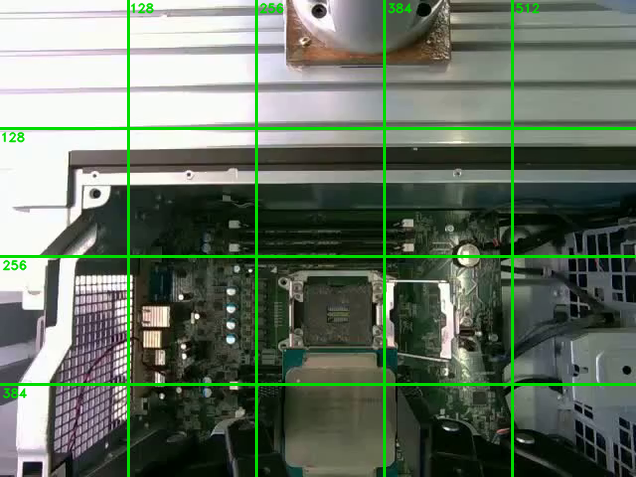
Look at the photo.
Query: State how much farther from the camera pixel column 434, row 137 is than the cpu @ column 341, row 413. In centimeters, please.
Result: approx. 22.3 cm
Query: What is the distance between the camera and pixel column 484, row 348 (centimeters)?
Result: approx. 33.9 cm
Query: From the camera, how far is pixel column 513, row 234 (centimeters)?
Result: approx. 36.2 cm
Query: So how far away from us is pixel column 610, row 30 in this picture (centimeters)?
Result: approx. 37.4 cm
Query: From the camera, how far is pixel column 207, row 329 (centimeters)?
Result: approx. 34.4 cm
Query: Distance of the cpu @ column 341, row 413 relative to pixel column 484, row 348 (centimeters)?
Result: approx. 23.4 cm
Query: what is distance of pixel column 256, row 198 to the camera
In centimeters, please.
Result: approx. 31.8 cm
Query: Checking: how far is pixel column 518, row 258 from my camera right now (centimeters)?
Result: approx. 36.1 cm
